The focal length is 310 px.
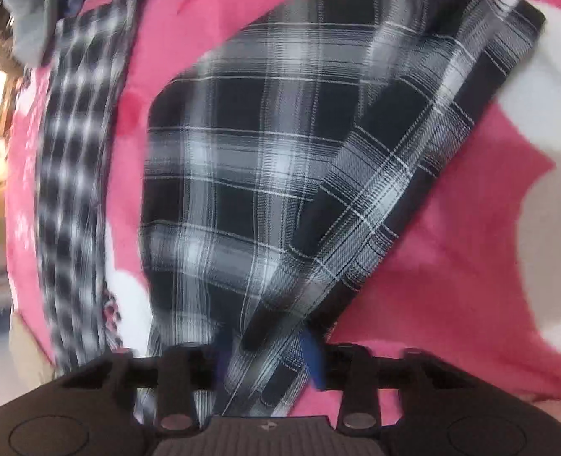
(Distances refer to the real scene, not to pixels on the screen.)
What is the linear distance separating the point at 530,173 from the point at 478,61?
52mm

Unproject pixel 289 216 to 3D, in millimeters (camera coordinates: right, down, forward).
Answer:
(4, -5, 152)

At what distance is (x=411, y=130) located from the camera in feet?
0.388

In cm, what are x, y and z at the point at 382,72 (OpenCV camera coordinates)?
(4.6, -7.1, 12.4)

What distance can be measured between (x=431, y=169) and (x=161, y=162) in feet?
0.491

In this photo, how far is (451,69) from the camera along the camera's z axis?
0.105 meters

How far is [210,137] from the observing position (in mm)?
166

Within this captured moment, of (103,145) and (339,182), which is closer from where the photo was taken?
(339,182)

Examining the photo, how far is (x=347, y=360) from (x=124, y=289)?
22.7cm

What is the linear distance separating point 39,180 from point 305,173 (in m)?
0.414

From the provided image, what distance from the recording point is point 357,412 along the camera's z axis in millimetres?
59

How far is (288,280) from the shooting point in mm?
140

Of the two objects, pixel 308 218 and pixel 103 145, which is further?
pixel 103 145

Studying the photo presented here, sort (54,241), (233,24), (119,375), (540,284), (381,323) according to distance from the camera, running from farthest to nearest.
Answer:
(54,241), (233,24), (381,323), (540,284), (119,375)

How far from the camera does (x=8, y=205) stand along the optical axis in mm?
478

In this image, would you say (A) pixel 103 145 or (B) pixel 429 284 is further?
(A) pixel 103 145

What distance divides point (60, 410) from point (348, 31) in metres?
0.176

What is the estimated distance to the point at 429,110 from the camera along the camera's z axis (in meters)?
0.113

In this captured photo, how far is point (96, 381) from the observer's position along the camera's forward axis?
68 millimetres

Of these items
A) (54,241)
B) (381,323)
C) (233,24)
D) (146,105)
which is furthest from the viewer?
(54,241)

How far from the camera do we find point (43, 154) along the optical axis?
0.342 metres

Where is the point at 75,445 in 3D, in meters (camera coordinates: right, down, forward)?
(-0.039, 0.040, 0.039)

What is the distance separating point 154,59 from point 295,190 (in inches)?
6.54
